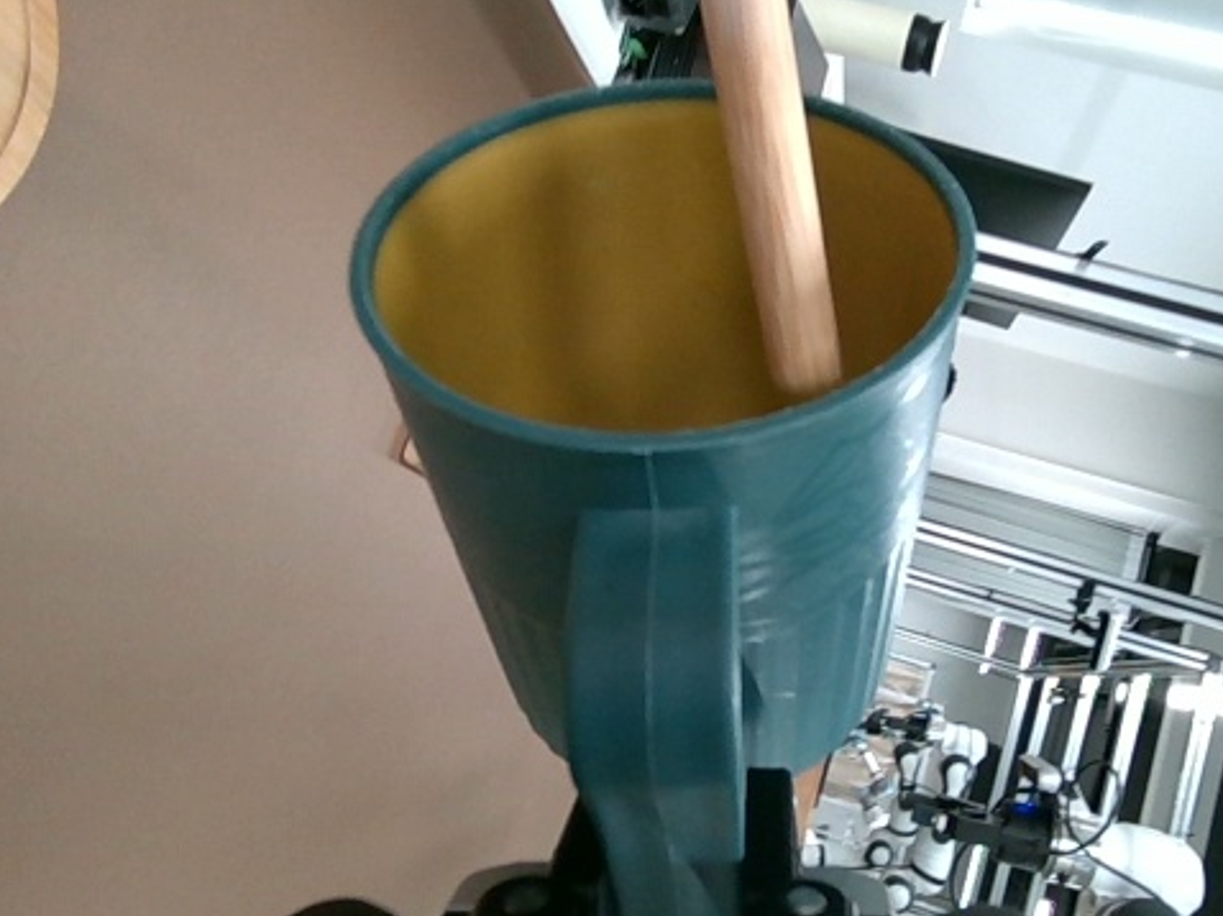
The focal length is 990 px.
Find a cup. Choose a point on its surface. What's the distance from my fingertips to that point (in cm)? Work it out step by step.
Where the fingertips would meet: pixel (687, 820), depth ≈ 16.4 cm
Cup: pixel (681, 536), depth ≈ 10.3 cm
Ahead = object depth − fingertip depth = 10.3 − 16.4 = -6.1 cm
Right of the fingertips ≈ 0.3 cm
Down from the fingertips ≈ -5.3 cm
Distance = √(ahead² + right² + down²) = √((-6.1)² + 0.3² + (-5.3)²) = 8.1 cm
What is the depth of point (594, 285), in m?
0.17
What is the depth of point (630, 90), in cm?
14.7
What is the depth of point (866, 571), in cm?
12.9
